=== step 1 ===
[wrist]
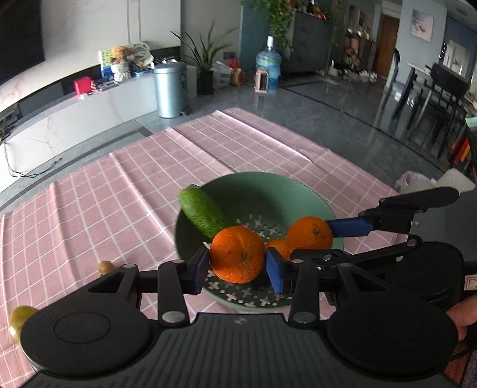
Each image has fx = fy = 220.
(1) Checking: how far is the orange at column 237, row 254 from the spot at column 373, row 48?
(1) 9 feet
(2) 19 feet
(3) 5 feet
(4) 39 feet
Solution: (2) 19 feet
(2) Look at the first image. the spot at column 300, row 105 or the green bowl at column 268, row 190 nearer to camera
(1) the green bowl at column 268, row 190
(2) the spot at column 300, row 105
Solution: (1) the green bowl at column 268, row 190
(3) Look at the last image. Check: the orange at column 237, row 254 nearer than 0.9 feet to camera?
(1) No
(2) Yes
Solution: (2) Yes
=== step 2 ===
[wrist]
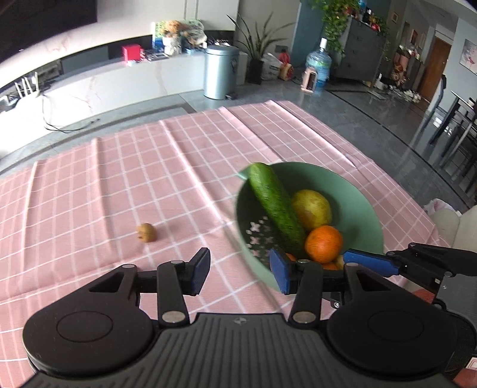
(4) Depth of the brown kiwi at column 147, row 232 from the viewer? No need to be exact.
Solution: 1 foot
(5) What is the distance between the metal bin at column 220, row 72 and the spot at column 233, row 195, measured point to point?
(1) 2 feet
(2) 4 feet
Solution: (2) 4 feet
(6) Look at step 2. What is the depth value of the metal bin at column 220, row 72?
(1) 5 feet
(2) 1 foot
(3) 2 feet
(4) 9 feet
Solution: (1) 5 feet
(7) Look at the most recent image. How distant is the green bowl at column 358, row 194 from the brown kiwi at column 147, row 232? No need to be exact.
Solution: 1 foot
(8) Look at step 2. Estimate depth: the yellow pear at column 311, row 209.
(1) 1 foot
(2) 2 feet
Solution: (1) 1 foot
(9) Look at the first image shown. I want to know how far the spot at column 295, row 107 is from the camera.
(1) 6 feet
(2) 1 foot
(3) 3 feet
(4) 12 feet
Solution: (1) 6 feet
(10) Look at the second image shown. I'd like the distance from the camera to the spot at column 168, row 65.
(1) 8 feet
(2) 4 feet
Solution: (2) 4 feet
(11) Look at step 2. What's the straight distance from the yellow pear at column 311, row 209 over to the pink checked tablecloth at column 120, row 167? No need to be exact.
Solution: 1 foot
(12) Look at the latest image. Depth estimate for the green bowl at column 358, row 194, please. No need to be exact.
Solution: 1 foot
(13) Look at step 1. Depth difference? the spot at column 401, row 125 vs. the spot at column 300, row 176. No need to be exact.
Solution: 5 feet
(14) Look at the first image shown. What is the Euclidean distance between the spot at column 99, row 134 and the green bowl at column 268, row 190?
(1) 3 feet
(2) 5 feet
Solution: (2) 5 feet
